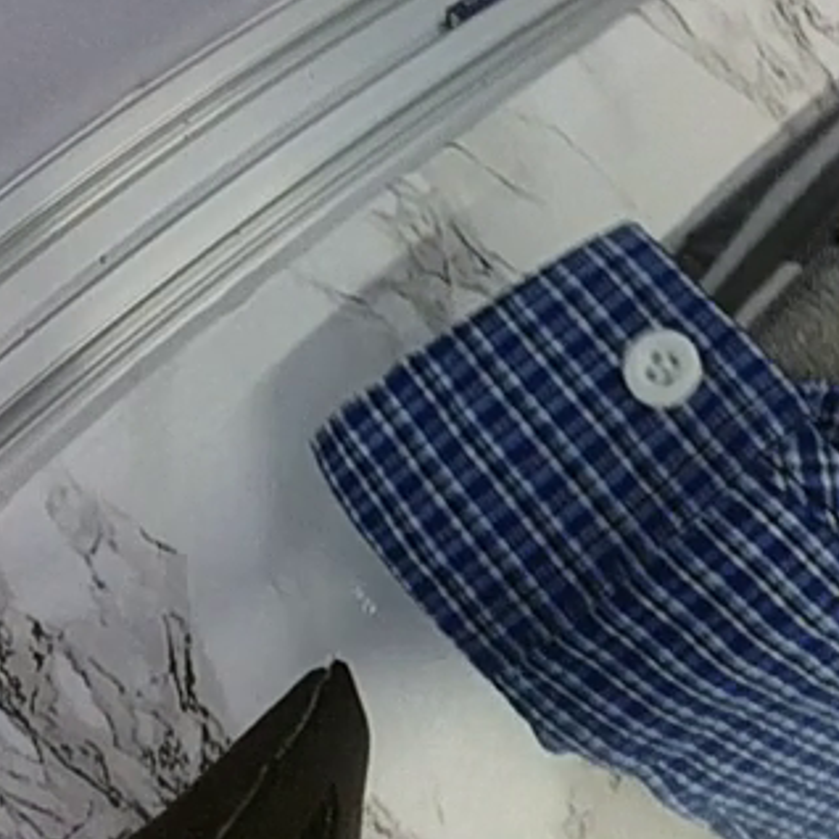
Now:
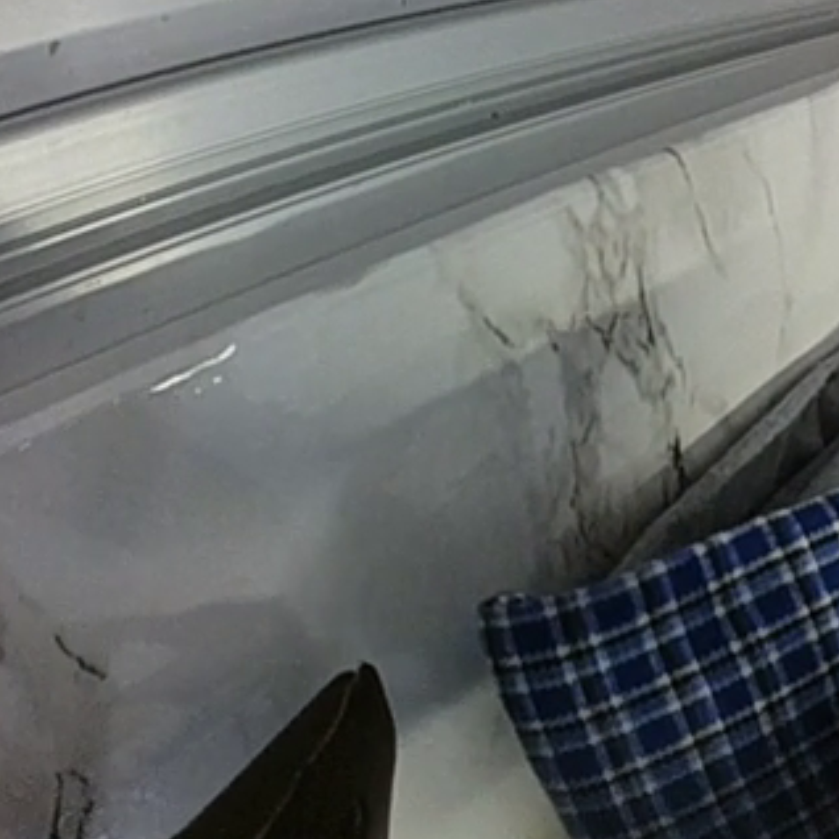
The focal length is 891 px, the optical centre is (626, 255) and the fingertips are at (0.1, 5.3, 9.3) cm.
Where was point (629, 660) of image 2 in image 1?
[378, 444]
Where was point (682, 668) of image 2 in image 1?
[414, 440]
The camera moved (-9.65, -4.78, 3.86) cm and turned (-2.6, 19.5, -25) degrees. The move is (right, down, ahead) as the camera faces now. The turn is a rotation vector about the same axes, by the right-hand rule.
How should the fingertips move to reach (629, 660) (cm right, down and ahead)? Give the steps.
Same point in image 1: (378, 444)
Lens distortion: noticeable, but triangulation still works here
Without the rotation = (378, 444) rotated by (2.6, -19.5, 25) degrees = (-50, 217)
Disparity in x = -50 - 629 = -679 px
Pixels from centre = -50 - 626 = -676 px
Depth = (focal length * move right - pixels from centre * move ahead) / disparity = (891 * (-9.65) - (-676) * 3.86) / (-679) = (-8598.15 - (-2609.36)) / (-679) = -5988.79 / (-679) = 8.8 cm
Right of the camera ≈ 0.0 cm
Down from the camera ≈ 4.3 cm
Offset = (right, down, depth) - fingertips = (0.0, 4.3, 8.8) - (0.1, 5.3, 9.3) = (-0.1, -1.0, -0.5) cm
If I closed now, would that point be between the fingertips? maybe
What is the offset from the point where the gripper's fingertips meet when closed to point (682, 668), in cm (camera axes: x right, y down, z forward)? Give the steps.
Same point in image 1: (414, 440)
Lens distortion: noticeable, but triangulation still works here
Without the rotation = (414, 440) rotated by (2.6, -19.5, 25) degrees = (-1, 230)
Disparity in x = -1 - 682 = -683 px
Pixels from centre = -1 - 626 = -627 px
Depth = (focal length * move right - pixels from centre * move ahead) / disparity = (891 * (-9.65) - (-627) * 3.86) / (-683) = (-8598.15 - (-2420.22)) / (-683) = -6177.93 / (-683) = 9.0 cm
Right of the camera ≈ 0.6 cm
Down from the camera ≈ 4.5 cm
Offset = (right, down, depth) - fingertips = (0.6, 4.5, 9.0) - (0.1, 5.3, 9.3) = (0.5, -0.8, -0.3) cm
If I closed now, would that point be between the fingertips? yes
